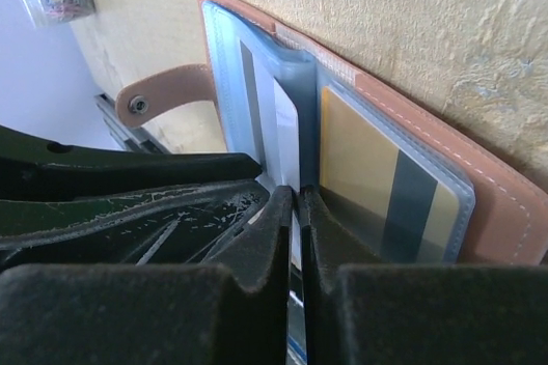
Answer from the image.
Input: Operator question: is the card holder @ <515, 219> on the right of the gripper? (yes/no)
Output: Yes.
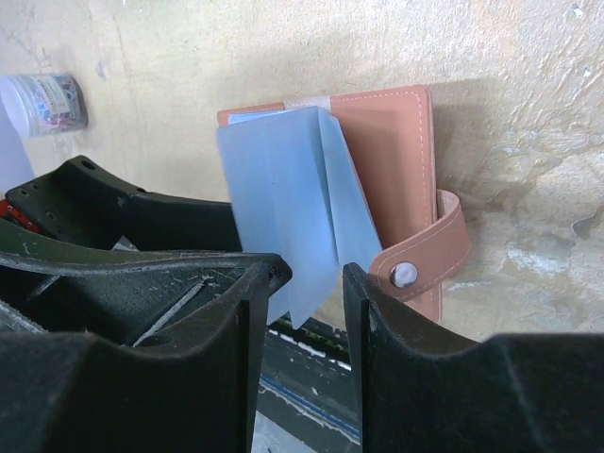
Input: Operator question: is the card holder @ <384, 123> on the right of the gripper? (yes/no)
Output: Yes.
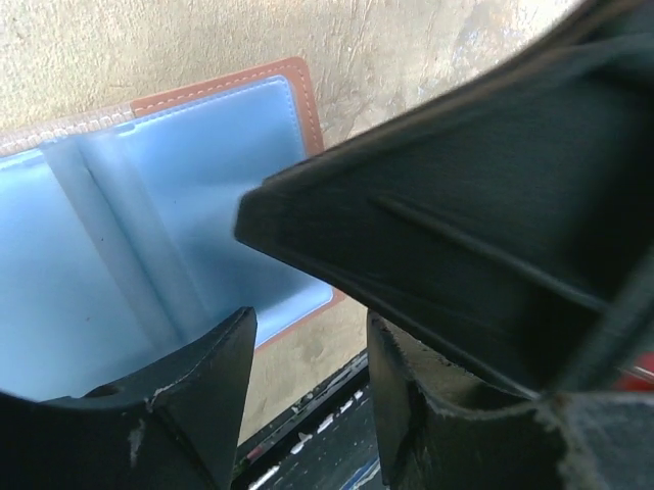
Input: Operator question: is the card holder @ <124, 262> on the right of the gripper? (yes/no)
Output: No.
